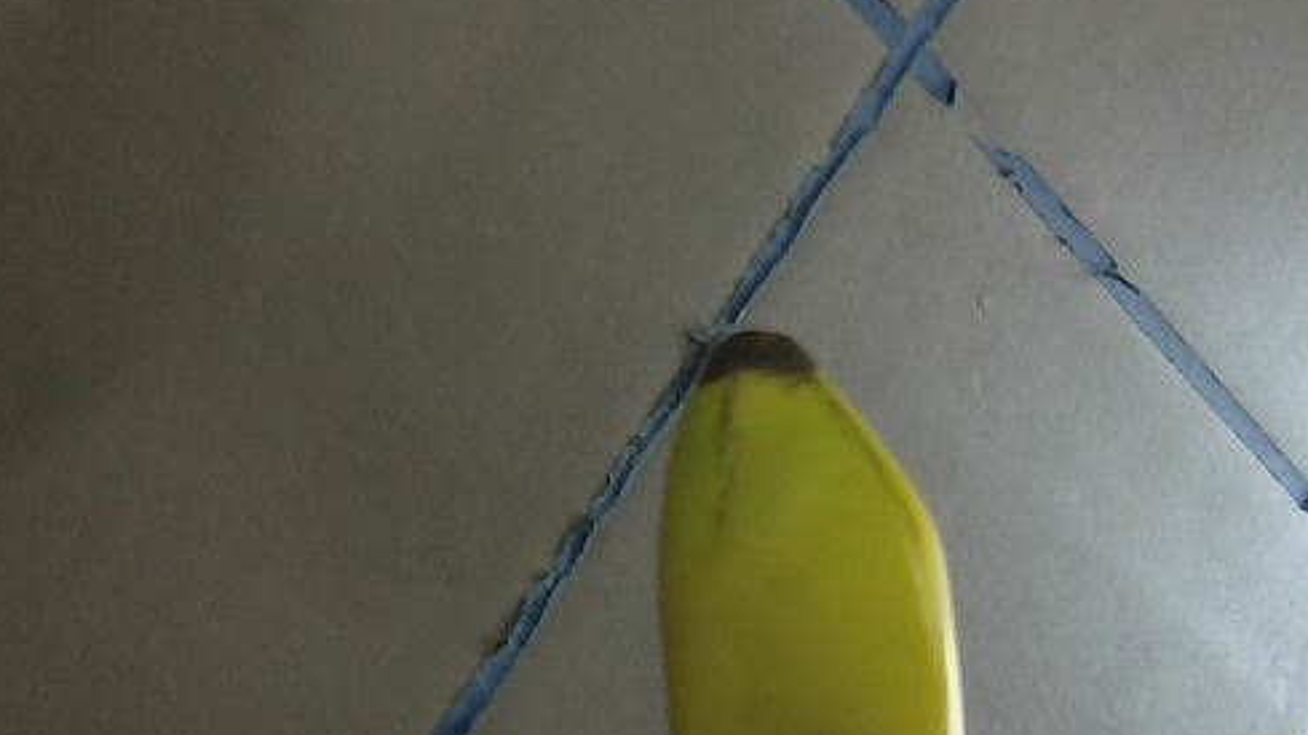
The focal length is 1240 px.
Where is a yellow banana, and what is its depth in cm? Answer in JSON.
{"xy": [806, 602], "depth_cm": 13.2}
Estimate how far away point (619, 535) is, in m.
0.345
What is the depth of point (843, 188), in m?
0.366
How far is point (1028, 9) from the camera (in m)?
0.392
